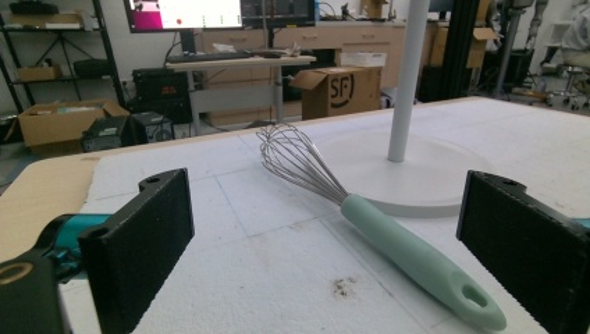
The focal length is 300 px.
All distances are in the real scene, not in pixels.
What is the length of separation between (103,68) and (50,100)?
1.807ft

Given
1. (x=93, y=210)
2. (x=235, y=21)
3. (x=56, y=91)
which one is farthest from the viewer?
(x=56, y=91)

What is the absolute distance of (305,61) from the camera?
5.447 feet

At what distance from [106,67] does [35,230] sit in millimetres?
2723

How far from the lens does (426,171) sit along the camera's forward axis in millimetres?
330

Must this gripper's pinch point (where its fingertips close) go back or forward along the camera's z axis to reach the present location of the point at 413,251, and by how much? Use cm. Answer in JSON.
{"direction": "forward", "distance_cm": 8.8}

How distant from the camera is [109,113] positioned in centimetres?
220.2

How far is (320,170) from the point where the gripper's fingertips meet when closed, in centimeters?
22.3

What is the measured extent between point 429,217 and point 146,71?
8.799 ft

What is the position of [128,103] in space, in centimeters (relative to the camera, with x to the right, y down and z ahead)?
(-138.5, -52.6, 250.0)

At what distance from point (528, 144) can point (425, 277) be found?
0.365 meters

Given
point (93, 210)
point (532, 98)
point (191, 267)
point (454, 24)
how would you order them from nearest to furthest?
1. point (191, 267)
2. point (93, 210)
3. point (454, 24)
4. point (532, 98)

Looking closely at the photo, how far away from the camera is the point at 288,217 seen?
27.3 centimetres

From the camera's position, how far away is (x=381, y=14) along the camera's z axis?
3.069m

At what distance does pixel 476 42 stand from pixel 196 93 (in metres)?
2.770

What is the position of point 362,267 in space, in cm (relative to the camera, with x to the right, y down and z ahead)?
(4.8, 7.2, 21.5)

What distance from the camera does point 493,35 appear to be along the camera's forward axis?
9.844 ft

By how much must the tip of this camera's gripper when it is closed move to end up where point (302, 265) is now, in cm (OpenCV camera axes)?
(-0.4, 6.4, 10.5)

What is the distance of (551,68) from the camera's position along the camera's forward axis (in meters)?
3.647

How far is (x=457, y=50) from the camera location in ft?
4.912

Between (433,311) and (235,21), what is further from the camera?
(235,21)

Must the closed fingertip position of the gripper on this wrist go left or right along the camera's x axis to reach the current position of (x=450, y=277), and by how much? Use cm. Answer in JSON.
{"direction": "right", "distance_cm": 8.3}

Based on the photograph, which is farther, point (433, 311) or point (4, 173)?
point (4, 173)

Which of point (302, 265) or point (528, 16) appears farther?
point (528, 16)

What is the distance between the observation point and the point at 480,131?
1.593 feet

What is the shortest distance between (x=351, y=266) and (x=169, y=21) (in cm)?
175.0

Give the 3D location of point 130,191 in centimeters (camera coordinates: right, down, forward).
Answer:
(-17.5, 2.6, 31.9)
